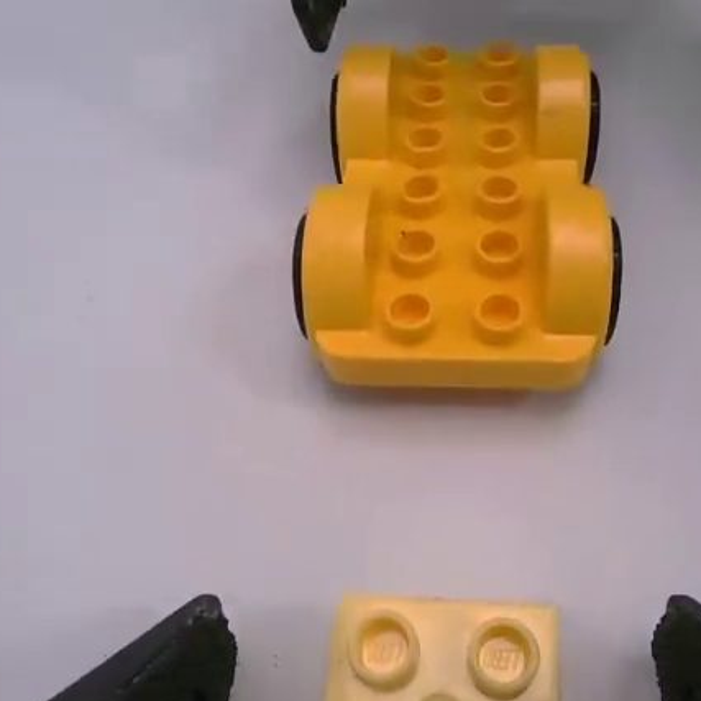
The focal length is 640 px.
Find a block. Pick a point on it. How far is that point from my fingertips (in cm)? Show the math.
Where the fingertips would meet: pixel (439, 632), depth ≈ 9.5 cm
Block: pixel (442, 698), depth ≈ 8.4 cm
Forward = object depth − fingertip depth = 8.4 − 9.5 = -1.1 cm
Right of the fingertips ≈ 0.0 cm
Down from the fingertips ≈ 0.5 cm
Distance = √(forward² + right² + down²) = √((-1.1)² + 0.0² + 0.5²) = 1.2 cm
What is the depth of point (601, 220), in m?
0.114
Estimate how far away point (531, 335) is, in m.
0.116
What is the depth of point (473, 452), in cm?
12.6
